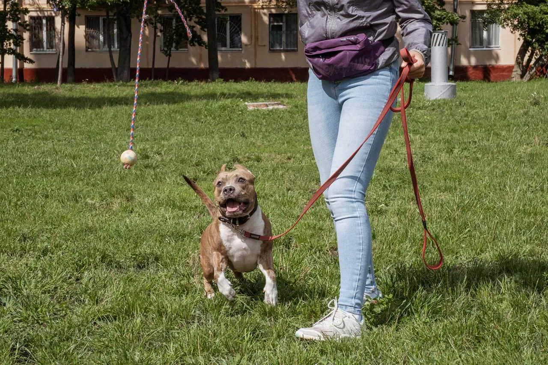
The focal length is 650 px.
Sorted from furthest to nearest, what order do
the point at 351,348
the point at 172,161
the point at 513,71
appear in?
the point at 513,71, the point at 172,161, the point at 351,348

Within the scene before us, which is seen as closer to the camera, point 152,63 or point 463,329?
point 463,329

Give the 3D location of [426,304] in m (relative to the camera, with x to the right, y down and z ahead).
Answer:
(0.87, 0.70, 3.76)

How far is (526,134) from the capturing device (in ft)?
32.8

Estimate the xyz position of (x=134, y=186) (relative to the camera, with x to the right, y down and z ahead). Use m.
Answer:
(-1.61, 0.05, 7.54)

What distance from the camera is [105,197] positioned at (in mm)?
7105

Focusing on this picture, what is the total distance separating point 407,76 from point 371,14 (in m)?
0.37

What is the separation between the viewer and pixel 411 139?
10.2 meters

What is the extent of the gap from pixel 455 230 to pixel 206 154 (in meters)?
4.62

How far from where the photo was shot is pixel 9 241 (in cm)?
536

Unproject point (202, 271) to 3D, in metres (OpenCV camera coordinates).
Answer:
(-0.51, 0.63, 4.62)

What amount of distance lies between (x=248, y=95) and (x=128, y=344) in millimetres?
14576

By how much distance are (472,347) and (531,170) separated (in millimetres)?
5030

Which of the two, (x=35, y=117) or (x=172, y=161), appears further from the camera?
(x=35, y=117)

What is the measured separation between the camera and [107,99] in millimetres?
16547

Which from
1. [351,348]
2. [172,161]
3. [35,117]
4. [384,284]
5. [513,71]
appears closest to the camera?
[351,348]

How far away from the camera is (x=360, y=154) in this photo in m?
3.42

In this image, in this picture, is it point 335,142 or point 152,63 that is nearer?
point 335,142

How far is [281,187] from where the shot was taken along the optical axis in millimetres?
7398

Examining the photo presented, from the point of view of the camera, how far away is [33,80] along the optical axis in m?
32.4

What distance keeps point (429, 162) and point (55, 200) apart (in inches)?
185

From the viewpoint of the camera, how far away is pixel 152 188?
24.6ft

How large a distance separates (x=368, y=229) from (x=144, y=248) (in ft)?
7.59
